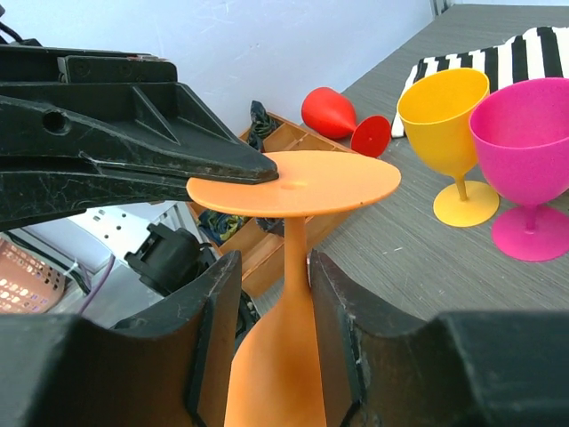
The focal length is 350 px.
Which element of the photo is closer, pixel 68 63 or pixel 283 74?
pixel 68 63

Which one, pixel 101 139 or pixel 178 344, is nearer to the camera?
pixel 178 344

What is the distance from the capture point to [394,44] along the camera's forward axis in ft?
2.659

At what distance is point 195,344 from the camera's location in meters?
0.073

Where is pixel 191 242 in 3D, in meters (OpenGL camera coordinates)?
(-0.120, -0.034, -0.474)

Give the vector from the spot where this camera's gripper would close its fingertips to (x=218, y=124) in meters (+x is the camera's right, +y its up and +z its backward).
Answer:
(-0.025, 0.060, -0.007)

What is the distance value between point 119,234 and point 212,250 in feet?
0.480

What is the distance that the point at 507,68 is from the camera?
0.539 meters

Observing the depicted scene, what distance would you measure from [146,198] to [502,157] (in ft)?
0.868

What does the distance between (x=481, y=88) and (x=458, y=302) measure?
0.707 ft

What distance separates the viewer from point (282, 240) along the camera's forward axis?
489 mm

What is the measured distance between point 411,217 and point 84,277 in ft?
2.214

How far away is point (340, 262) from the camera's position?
0.476 meters

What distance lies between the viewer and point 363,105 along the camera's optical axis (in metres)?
0.683

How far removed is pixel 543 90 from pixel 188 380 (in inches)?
13.80

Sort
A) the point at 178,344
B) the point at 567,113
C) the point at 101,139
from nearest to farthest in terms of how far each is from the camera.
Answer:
the point at 178,344, the point at 101,139, the point at 567,113

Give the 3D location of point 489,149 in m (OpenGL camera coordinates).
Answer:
(0.166, 0.054, -0.273)

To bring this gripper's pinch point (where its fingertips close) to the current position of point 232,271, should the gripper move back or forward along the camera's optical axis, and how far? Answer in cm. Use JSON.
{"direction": "back", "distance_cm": 2.8}

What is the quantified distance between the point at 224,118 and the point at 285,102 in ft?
0.467

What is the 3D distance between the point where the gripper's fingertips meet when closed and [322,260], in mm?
27

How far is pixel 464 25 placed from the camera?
690 millimetres

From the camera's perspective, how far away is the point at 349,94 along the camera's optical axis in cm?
73.1

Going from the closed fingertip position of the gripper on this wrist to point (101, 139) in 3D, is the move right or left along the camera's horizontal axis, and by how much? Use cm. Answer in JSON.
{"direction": "left", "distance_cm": 6.3}

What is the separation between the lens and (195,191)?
0.118 metres

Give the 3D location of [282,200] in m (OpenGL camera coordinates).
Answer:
(0.001, 0.005, -0.111)

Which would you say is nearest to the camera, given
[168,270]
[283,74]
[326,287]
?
[326,287]

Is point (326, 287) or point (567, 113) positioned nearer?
point (326, 287)
